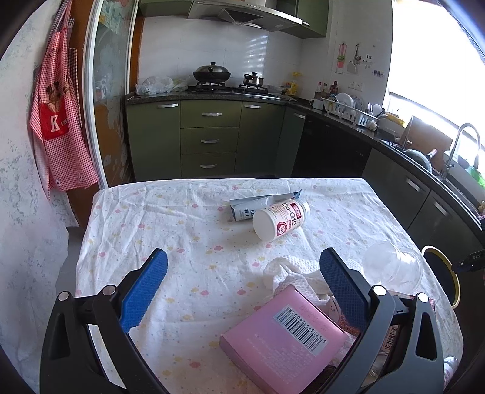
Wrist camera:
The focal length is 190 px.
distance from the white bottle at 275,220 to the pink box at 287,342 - 153 millimetres
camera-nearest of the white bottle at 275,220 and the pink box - The pink box
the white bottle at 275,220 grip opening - 43 millimetres
